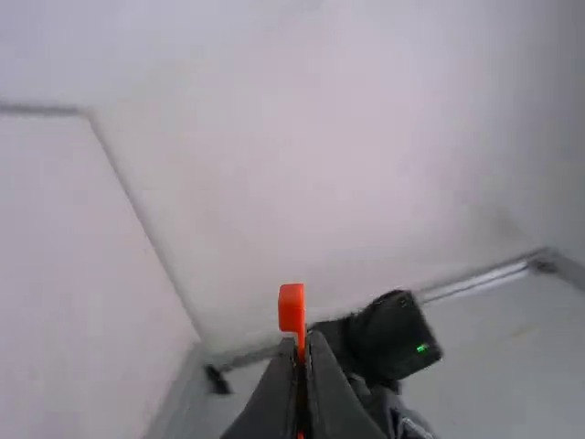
measured depth of the spot at (341, 75):
34.1 inches
sensor-to-spot at (193, 47) distance:
32.0 inches
farther one between the spot at (246, 382) and the spot at (207, 105):
the spot at (246, 382)
est. distance the spot at (169, 402) to the spot at (193, 47):
32.0 inches
depth reading for the spot at (494, 227):
37.8 inches
closer to camera (the spot at (444, 227) vs the spot at (169, 402)):
the spot at (169, 402)
